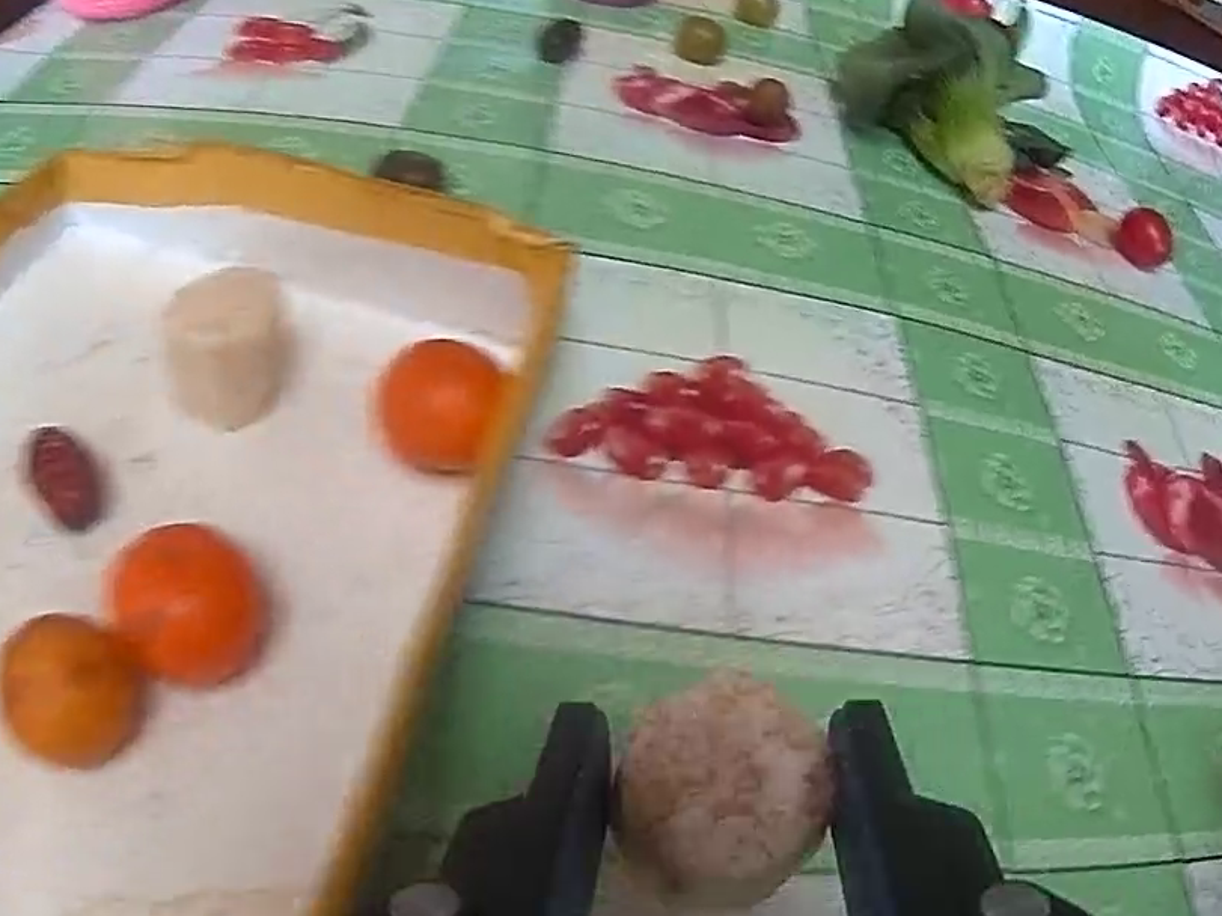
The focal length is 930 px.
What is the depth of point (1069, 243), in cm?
42.1
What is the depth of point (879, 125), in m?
0.442
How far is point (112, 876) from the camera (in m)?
0.147
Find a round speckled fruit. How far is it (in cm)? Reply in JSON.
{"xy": [722, 805], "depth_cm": 11.1}
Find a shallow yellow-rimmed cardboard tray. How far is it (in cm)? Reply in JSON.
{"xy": [351, 558], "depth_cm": 21.1}
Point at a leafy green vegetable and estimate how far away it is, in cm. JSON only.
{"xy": [948, 86], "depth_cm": 40.3}
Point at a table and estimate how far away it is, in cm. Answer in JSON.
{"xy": [1031, 418], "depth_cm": 32.1}
